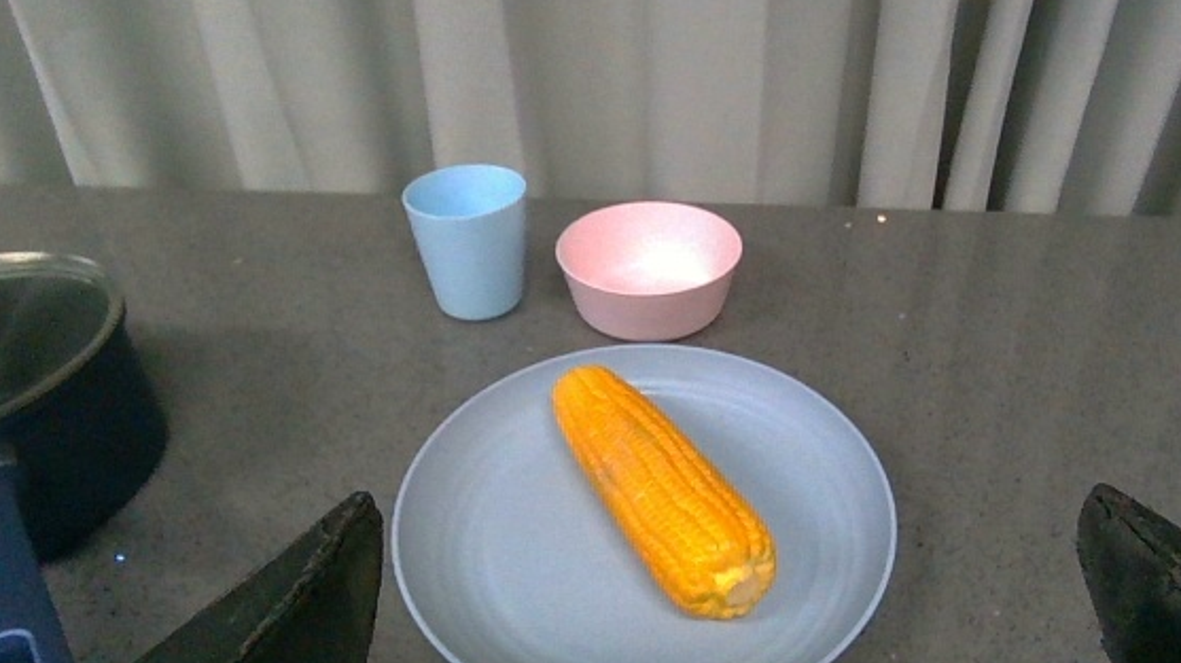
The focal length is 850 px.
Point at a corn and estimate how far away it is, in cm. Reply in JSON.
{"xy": [702, 541], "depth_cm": 33.8}
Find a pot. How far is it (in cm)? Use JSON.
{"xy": [71, 414], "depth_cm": 38.4}
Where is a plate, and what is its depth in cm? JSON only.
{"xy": [522, 583], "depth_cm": 37.5}
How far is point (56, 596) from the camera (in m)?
0.377
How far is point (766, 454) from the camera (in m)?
0.439
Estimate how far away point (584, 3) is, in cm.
64.8
